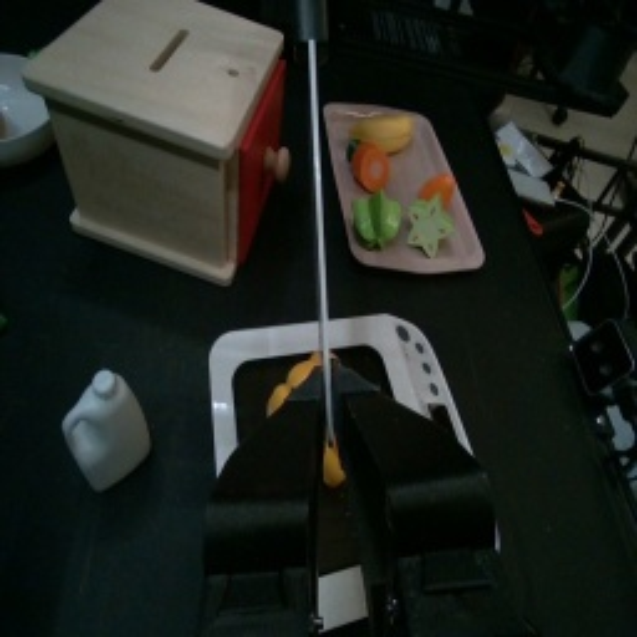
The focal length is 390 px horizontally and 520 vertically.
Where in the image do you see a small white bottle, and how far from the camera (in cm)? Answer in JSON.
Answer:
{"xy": [105, 429], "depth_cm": 21.3}

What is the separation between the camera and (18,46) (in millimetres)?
443

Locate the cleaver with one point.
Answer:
(322, 225)

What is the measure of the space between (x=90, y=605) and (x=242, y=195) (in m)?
0.22

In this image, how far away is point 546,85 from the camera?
569 millimetres

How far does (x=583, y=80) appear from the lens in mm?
575

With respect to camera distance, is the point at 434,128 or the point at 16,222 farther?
the point at 434,128

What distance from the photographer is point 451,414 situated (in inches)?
11.12

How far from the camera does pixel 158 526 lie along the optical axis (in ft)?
0.77

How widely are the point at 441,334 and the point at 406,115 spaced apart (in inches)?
9.10

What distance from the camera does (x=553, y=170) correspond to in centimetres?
71.3

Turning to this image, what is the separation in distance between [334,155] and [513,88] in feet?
1.07

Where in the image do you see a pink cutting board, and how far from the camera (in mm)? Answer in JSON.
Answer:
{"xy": [424, 165], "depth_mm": 458}

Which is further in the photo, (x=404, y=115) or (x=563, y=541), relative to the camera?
(x=404, y=115)

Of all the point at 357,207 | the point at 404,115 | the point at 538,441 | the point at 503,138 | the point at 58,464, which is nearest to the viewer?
the point at 58,464

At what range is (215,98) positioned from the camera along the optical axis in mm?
279

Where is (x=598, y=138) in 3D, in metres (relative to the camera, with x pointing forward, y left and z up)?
(1.485, -1.071, 0.533)

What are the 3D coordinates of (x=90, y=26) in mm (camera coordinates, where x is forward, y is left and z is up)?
(295, 175, 170)

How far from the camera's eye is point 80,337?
28.7 centimetres

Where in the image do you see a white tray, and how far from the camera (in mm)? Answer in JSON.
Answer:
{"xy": [260, 374], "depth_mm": 263}

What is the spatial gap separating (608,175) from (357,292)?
0.99 meters
